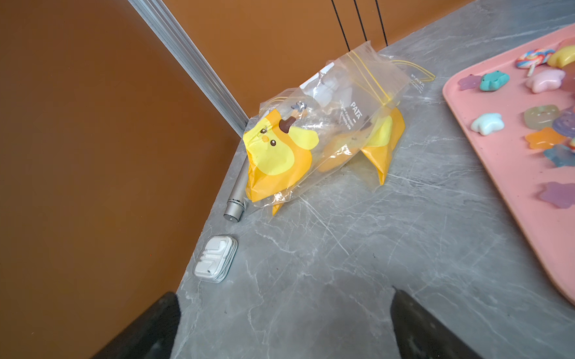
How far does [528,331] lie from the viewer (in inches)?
5.22

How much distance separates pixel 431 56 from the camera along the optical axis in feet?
1.14

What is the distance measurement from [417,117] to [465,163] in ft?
0.30

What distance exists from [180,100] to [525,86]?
54.6 cm

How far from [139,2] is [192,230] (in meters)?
0.45

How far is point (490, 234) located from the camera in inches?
6.70

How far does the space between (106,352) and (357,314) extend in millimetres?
176

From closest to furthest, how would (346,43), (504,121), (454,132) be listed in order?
(504,121) → (454,132) → (346,43)

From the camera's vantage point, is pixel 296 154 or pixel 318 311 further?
pixel 296 154

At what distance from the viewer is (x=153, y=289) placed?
1.093ft

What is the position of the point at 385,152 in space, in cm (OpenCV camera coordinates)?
(10.7, -2.8, 23.9)

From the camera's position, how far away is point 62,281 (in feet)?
0.85

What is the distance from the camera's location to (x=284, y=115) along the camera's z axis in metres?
0.28

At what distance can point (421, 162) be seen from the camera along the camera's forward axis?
242mm

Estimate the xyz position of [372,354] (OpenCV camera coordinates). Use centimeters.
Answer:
(6.4, 12.3, 16.4)

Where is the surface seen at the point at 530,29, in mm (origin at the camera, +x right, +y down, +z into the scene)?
(301, -173, 273)

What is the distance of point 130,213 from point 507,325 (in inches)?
16.89

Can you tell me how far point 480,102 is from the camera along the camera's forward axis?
0.790 ft

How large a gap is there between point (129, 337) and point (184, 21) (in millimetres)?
601

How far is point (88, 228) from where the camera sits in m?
0.29

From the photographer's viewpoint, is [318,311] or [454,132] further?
[454,132]

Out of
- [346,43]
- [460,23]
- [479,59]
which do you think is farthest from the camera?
[346,43]

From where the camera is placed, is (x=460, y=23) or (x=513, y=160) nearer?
(x=513, y=160)
